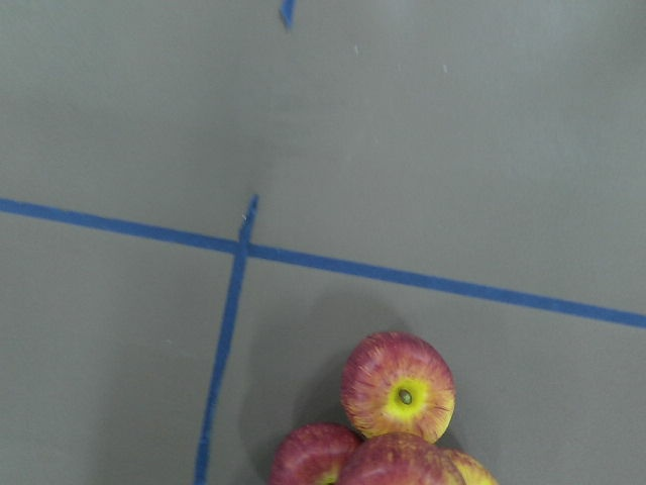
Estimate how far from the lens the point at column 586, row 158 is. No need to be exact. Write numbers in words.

Thirty-five centimetres.

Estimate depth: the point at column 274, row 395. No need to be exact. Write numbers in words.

Thirty-three centimetres.

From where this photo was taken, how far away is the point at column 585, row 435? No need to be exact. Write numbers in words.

Thirty-three centimetres.

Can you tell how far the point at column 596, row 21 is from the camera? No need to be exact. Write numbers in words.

Thirty-six centimetres.

